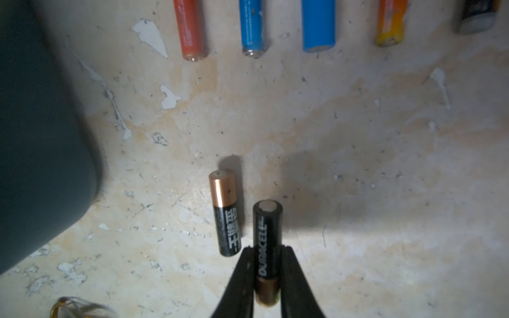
Seen from the wrist camera, the black Duracell battery @ (x=267, y=234) sits off the gripper axis vertically, at 2.6 cm up.
Taken left-right from the claw, the black Duracell battery @ (x=267, y=234) is located 0.3 cm right.
